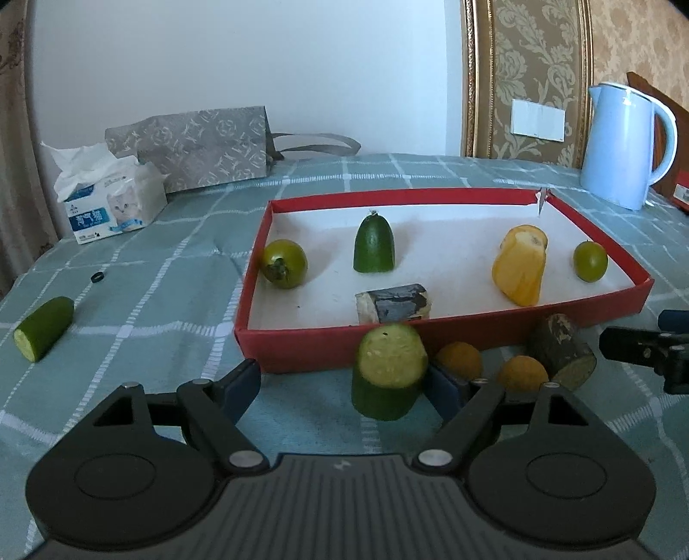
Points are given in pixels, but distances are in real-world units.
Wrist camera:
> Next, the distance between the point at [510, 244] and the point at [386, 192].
Best guess: 15cm.
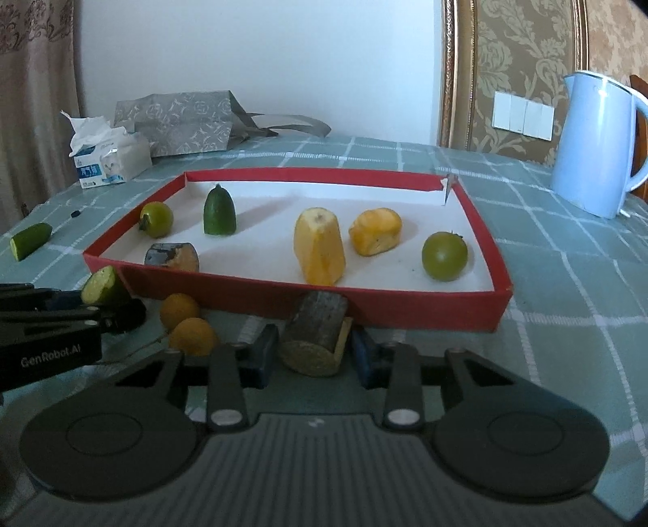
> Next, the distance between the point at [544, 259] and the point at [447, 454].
Best guess: 28cm.
